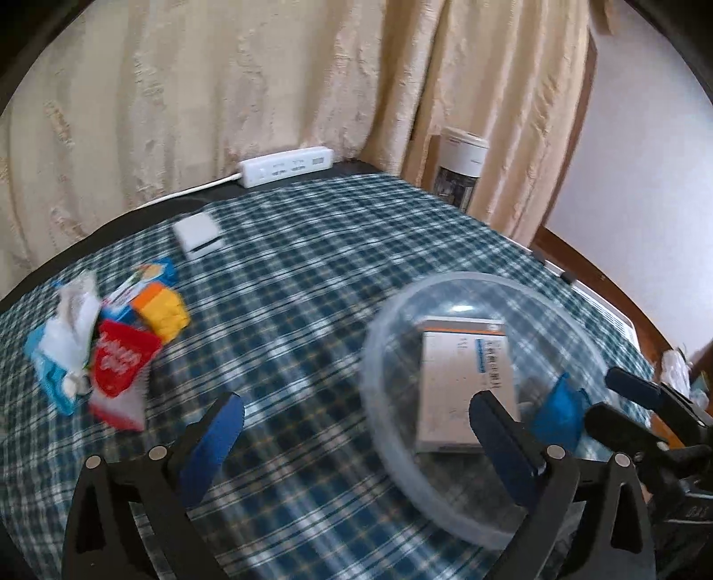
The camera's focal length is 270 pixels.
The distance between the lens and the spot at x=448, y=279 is 23.0 centimetres.
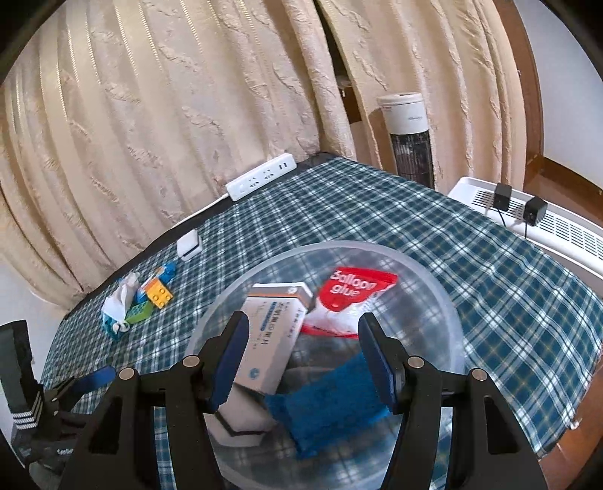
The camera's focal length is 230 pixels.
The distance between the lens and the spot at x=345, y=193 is 37.4 centimetres.
